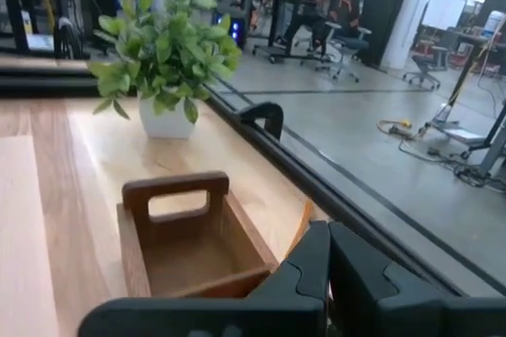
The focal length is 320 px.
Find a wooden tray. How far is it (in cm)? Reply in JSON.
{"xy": [196, 254], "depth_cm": 23.6}
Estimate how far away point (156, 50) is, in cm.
30.8
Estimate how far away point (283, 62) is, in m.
4.753
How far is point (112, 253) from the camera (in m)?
0.230
